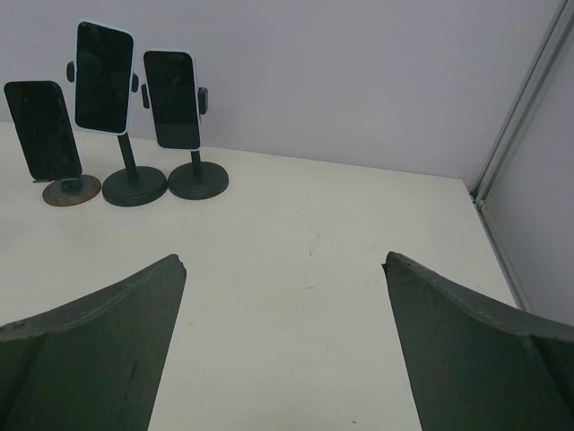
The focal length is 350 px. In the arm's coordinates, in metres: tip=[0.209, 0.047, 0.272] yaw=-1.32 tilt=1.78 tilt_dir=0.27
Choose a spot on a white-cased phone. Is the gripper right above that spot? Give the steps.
White-cased phone: pixel (172, 99)
Spot straight below the gripper: below the image
Offset right in the image ≈ -0.169 m
Offset up in the image ≈ 0.406 m
Image right, in the arm's axes = (cos(yaw), sin(yaw)) = (cos(-1.32), sin(-1.32)) = (0.248, -0.969)
Image up, in the arm's axes = (-sin(yaw), cos(yaw)) = (0.969, 0.248)
Move = offset right * image right + offset up * image up = -0.169 * (0.248, -0.969) + 0.406 * (0.969, 0.248) = (0.352, 0.264) m
Target = tip + move = (0.209, 0.047) + (0.352, 0.264) = (0.561, 0.311) m
Length of the move = sqrt(0.352^2 + 0.264^2) = 0.440 m
Lined up (within 0.02 m)? 0.440 >= 0.02, so no
